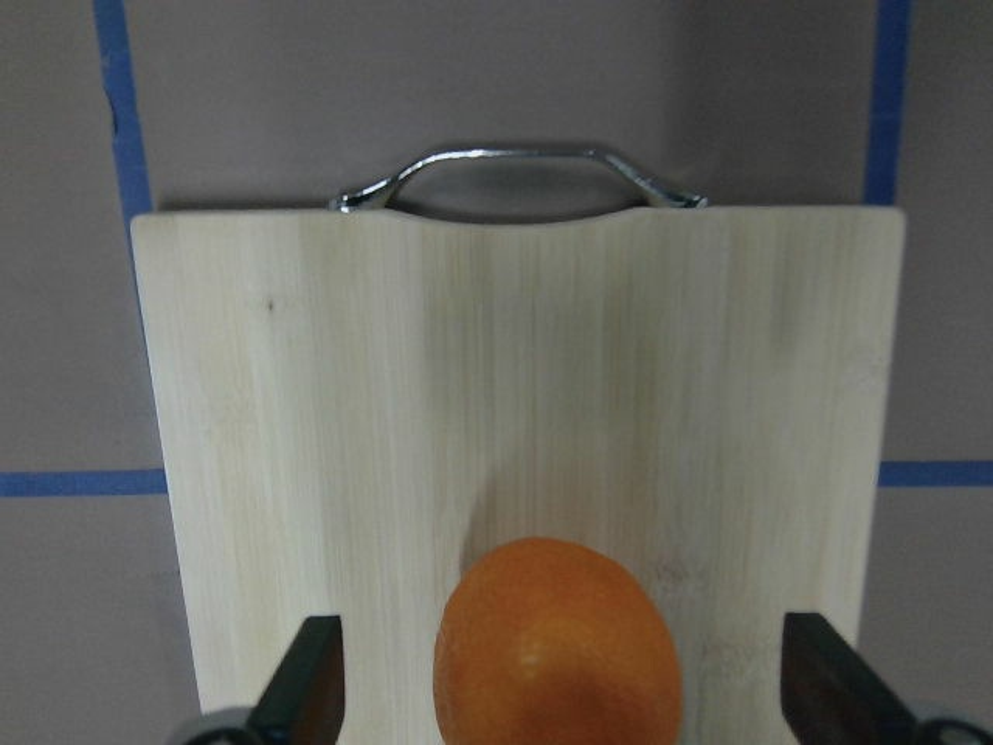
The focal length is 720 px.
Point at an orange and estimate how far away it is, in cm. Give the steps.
Position in the image: (556, 652)
Opposite edges: (436, 641), (671, 641)
Size in pixels = 671 - 436 = 235 px
Physical size: about 6.8 cm
Depth = focal length * physical size / size in pixels = 720 * 6.8 / 235 = 20.8 cm
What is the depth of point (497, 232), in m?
0.223
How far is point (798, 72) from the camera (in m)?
0.219
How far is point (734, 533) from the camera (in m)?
0.246
